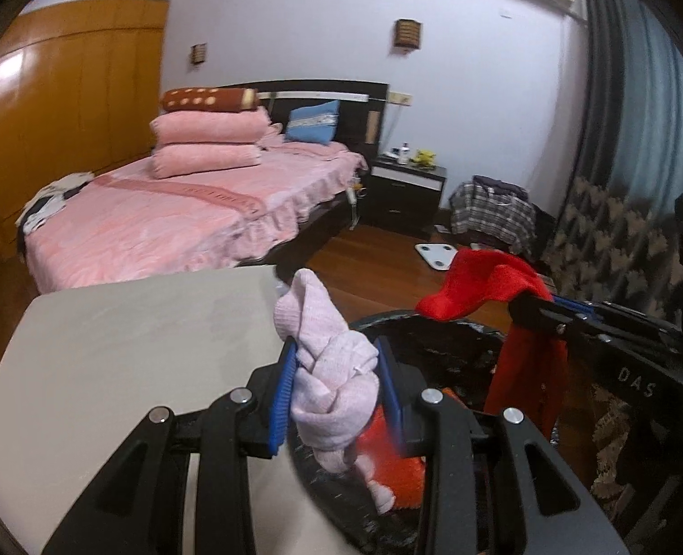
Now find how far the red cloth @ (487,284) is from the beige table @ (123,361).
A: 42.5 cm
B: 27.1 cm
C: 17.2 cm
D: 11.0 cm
A
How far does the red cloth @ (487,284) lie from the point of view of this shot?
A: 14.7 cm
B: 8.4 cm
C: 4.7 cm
A
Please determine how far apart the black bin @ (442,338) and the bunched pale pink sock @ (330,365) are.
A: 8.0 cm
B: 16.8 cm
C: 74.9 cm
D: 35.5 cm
D
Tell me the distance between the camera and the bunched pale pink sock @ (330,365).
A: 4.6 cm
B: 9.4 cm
B
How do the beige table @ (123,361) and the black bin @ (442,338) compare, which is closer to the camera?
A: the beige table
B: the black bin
A
